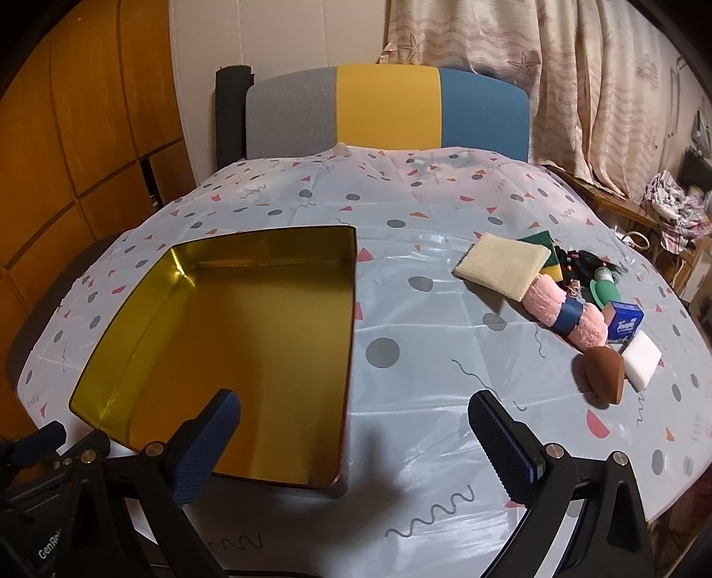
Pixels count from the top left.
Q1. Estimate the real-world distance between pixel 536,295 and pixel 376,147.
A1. 0.847m

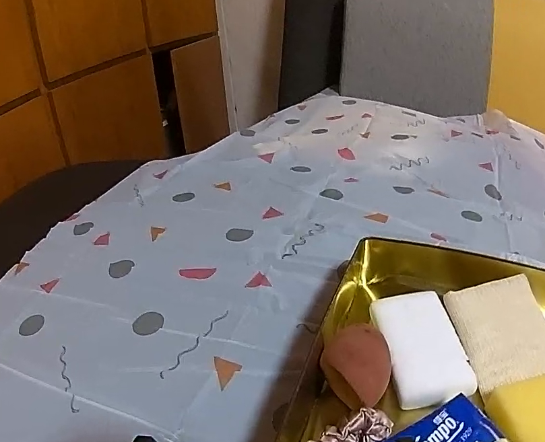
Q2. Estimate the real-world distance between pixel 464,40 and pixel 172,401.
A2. 1.021m

